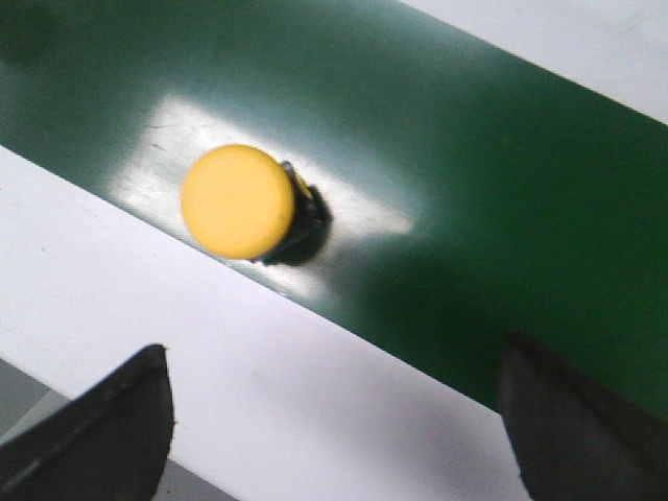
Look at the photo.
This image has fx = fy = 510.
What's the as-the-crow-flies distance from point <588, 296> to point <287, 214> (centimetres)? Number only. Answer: 15.3
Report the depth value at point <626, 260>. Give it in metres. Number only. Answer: 0.228
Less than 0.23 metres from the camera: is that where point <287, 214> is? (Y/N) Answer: Y
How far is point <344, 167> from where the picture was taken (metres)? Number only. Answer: 0.241
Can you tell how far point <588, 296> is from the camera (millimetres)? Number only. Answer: 229
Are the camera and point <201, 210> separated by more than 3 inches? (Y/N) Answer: Y
